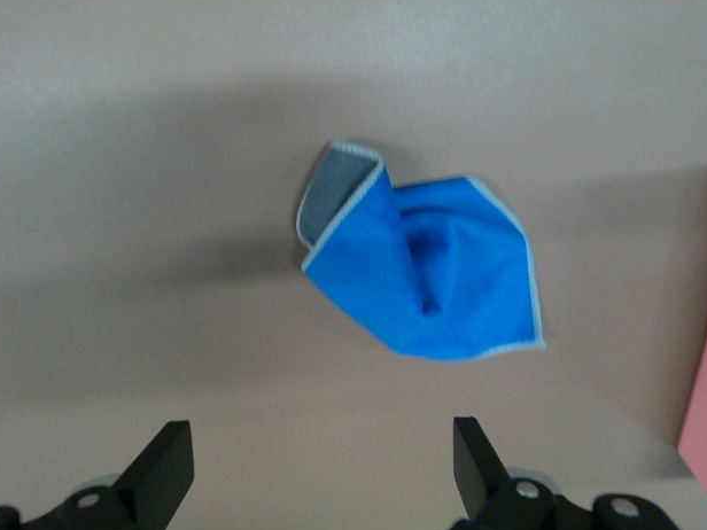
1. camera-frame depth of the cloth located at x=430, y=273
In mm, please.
About 319 mm.
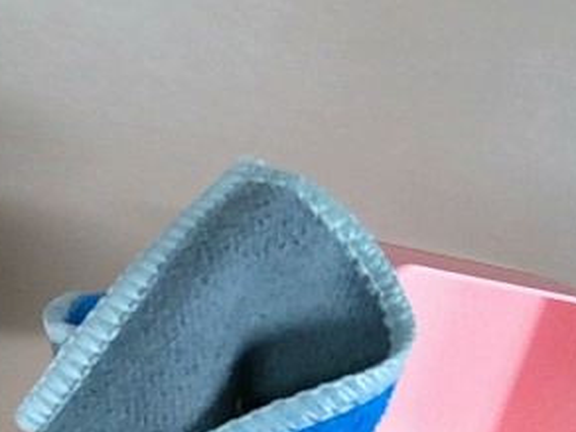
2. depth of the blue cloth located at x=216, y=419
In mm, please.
About 143 mm.
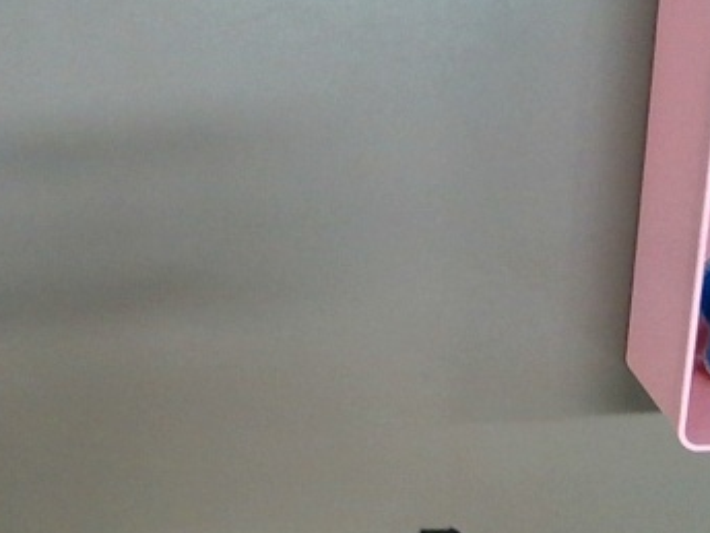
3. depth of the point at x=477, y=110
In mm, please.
About 563 mm.
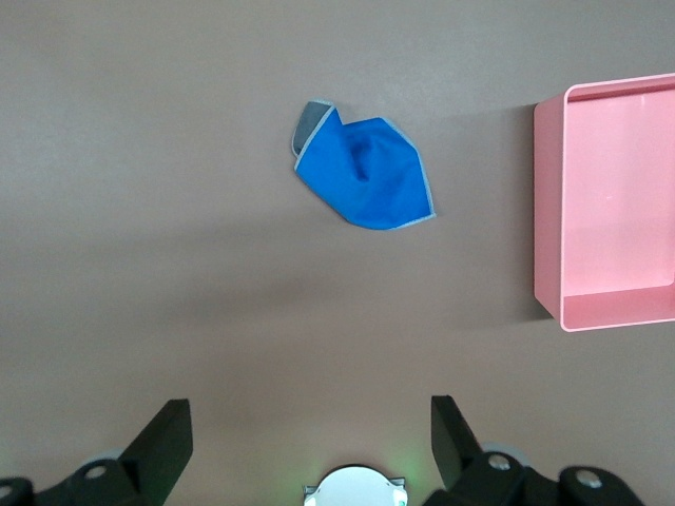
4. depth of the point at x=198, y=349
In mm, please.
About 683 mm.
